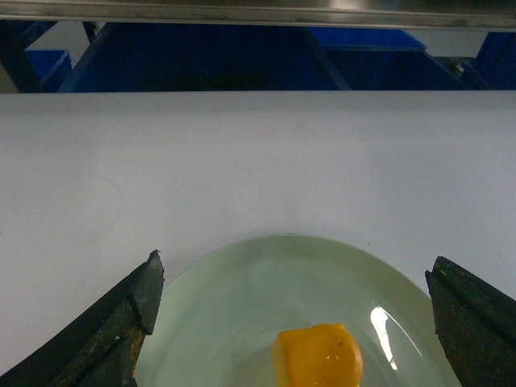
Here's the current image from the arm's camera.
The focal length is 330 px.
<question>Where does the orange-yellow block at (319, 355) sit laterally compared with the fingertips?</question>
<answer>Just about 0.013 m right.</answer>
